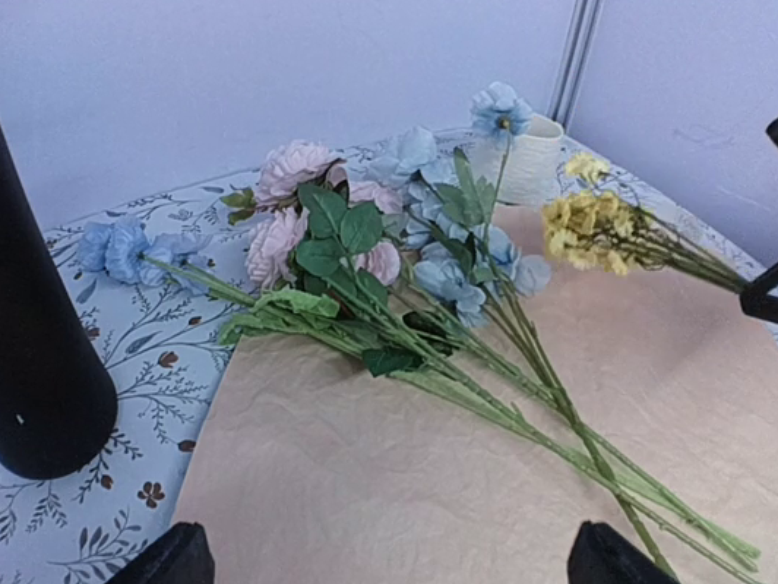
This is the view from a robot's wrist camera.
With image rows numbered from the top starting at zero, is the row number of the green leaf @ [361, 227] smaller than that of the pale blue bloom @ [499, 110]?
no
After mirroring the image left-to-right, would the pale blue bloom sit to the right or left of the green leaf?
left
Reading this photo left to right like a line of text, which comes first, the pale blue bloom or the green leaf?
the green leaf
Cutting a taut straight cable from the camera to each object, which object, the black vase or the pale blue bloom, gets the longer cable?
the pale blue bloom
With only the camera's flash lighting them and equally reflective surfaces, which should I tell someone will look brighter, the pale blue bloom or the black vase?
the black vase
